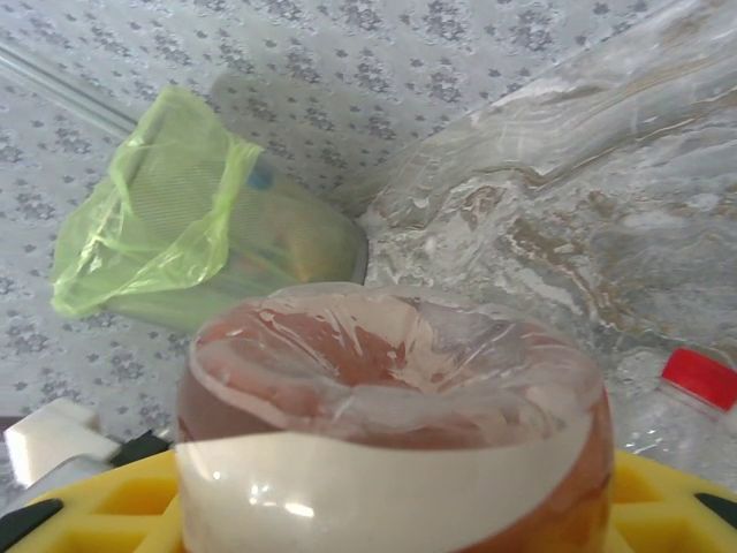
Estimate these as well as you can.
- I'd like to know the distance between the spot at (643, 218) and the spot at (182, 65). Use cm.
- The 3D distance between the spot at (643, 218) and the spot at (182, 65) comes to 56.7 cm.
- What's the distance from my viewpoint to the spot at (78, 358) in cm?
- The spot at (78, 358) is at a depth of 63.0 cm.
- I'd like to know the distance between the spot at (25, 362) and the spot at (17, 233). Use cm.
- Taking depth into account, the spot at (25, 362) and the spot at (17, 233) are 17.6 cm apart.
- How far apart, point to point, are the spot at (540, 29) and the spot at (382, 104) in cm?
- The spot at (540, 29) and the spot at (382, 104) are 20.6 cm apart.
- Could you estimate how far the spot at (382, 104) is from the camera in cm?
- The depth of the spot at (382, 104) is 57.3 cm.
